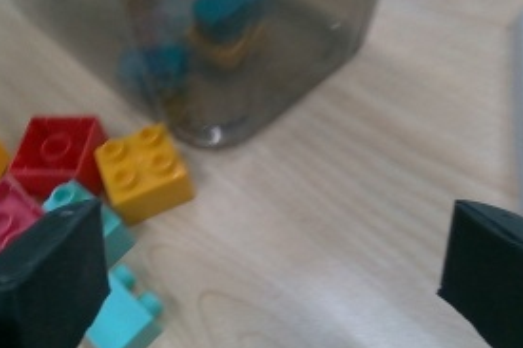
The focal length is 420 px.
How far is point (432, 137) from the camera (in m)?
0.188
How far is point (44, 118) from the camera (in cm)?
18.2
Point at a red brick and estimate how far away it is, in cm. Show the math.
Position in the image: (58, 151)
Edge pixels: (14, 158), (94, 158)
Apparent size = 94 - 14 = 80 px
Actual size ≈ 3.3 cm
Distance from the camera = focal length · actual size / apparent size = 420 · 3.3 / 80 = 17.3 cm
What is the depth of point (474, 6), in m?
0.238
